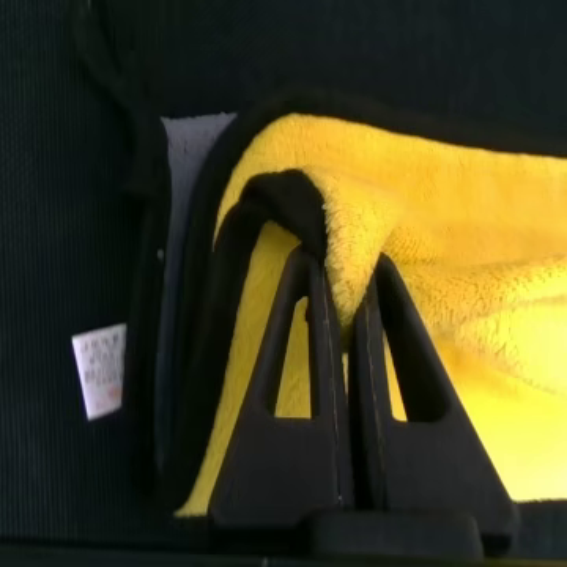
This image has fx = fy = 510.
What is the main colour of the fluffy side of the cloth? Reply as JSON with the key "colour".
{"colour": "yellow"}
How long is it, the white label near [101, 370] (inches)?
1.0 inches end to end.
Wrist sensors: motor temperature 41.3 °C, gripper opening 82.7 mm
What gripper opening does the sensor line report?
82.7 mm
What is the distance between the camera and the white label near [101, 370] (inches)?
6.0 inches, roughly.
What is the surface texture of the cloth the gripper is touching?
It looks soft and fuzzy, like plush towelling.
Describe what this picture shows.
A dark two-fingered gripper is pinching a fold of fabric that lies on a dark surface, with a small printed tag to the left.
